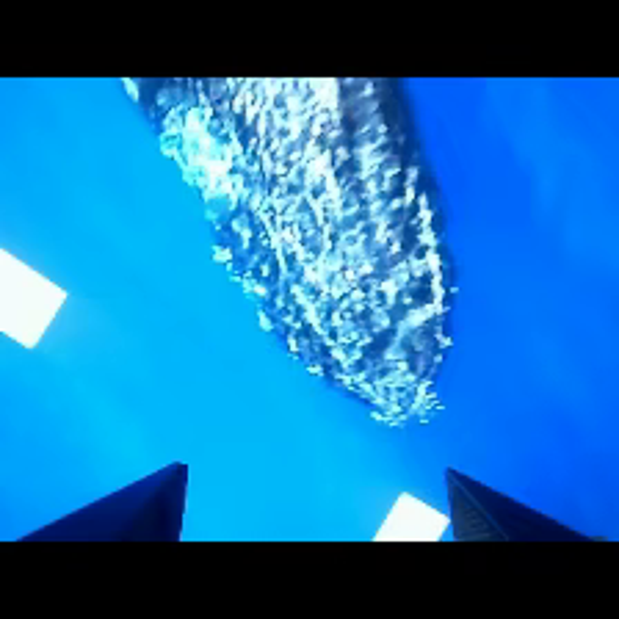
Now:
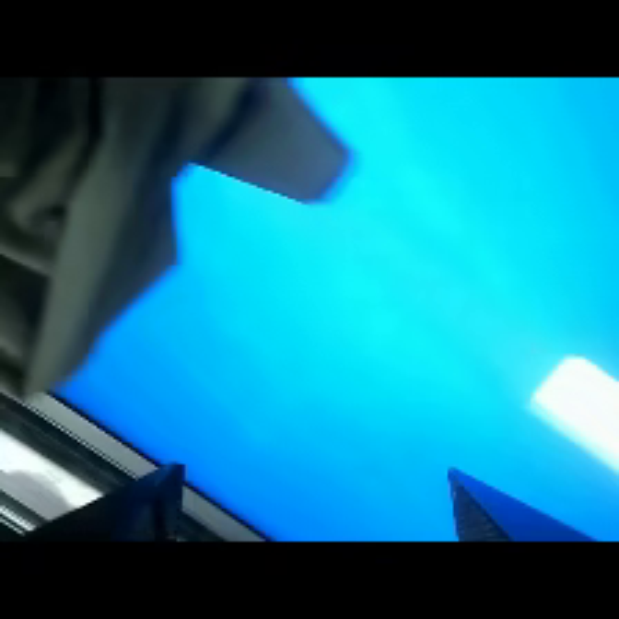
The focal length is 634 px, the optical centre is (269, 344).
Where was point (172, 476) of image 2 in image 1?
on the gripper
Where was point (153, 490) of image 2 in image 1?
on the gripper
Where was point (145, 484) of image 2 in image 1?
on the gripper
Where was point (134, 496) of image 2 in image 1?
on the gripper
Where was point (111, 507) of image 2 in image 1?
on the gripper
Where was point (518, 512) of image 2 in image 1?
on the gripper
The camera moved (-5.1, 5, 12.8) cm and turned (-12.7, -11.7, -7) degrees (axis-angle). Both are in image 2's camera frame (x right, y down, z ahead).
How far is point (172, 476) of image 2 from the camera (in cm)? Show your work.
Match in image 1: it moves with the camera, so can't triangulate
Depth ≈ 15.5 cm
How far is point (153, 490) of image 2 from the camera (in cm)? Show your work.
Match in image 1: it moves with the camera, so can't triangulate
Depth ≈ 14.2 cm
